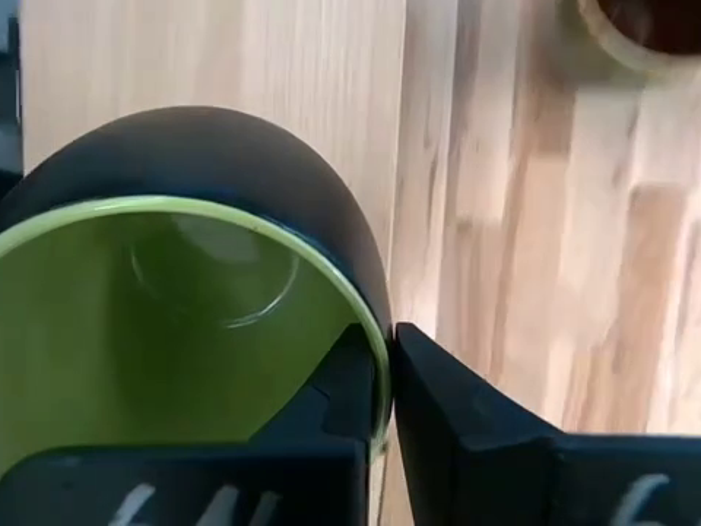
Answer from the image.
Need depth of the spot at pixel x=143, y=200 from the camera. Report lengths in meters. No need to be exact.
About 0.08 m from the camera.
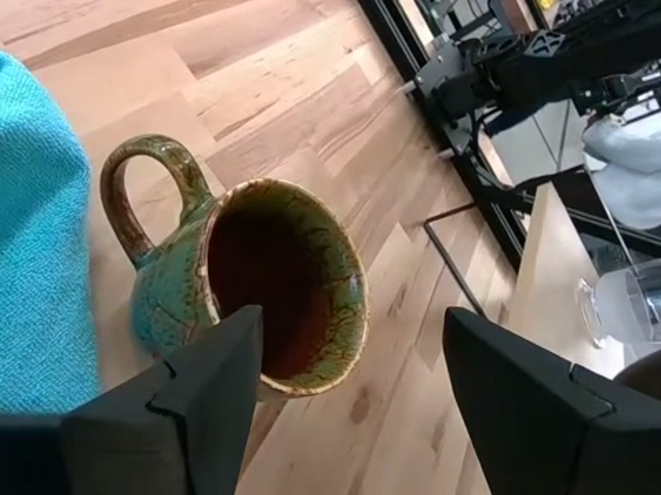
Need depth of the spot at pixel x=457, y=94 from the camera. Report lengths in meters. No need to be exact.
About 0.61 m from the camera.
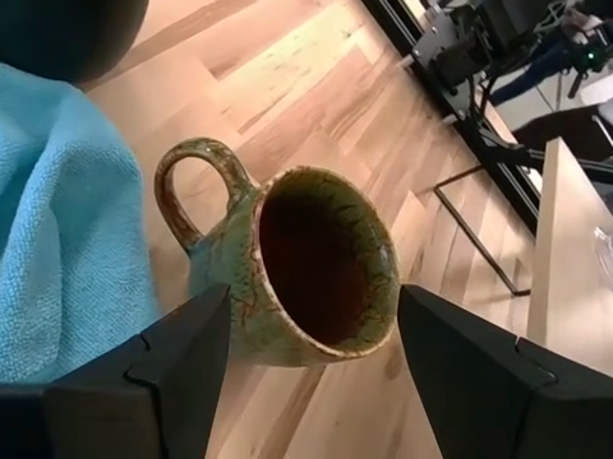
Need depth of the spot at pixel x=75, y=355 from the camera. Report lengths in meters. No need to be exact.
About 0.20 m from the camera.
